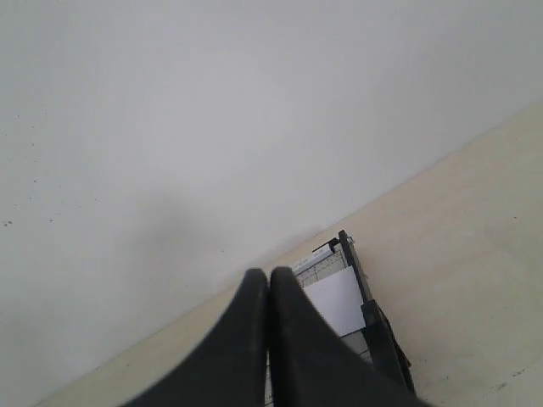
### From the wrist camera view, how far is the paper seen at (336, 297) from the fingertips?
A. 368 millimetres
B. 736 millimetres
A

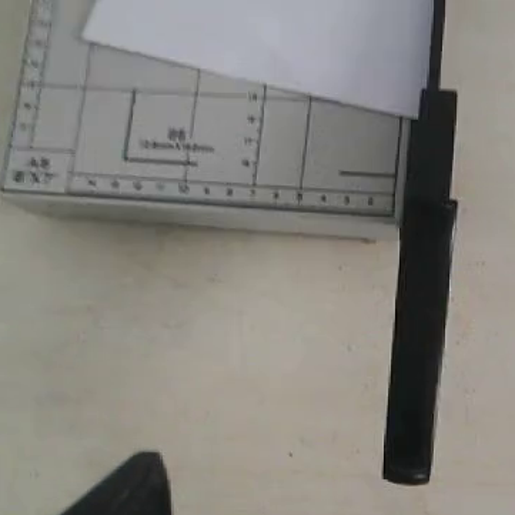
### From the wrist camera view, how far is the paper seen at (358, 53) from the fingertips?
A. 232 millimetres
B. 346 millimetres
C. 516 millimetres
A

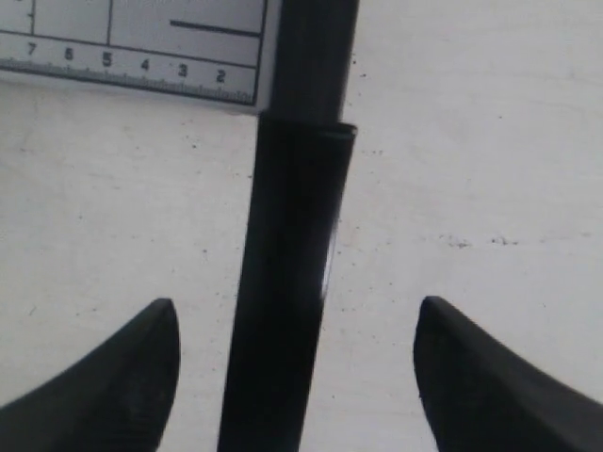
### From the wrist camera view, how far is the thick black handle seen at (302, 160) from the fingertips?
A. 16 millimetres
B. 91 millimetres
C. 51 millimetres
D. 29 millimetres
C

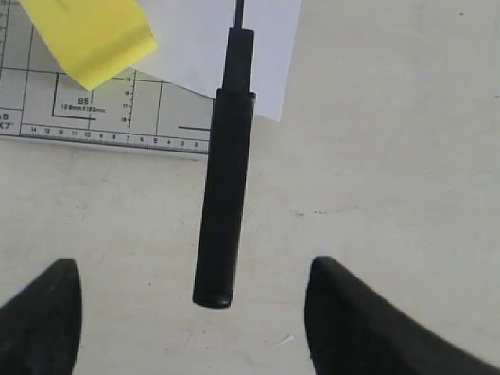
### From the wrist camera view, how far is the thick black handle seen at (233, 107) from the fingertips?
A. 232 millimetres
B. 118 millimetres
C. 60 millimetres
B

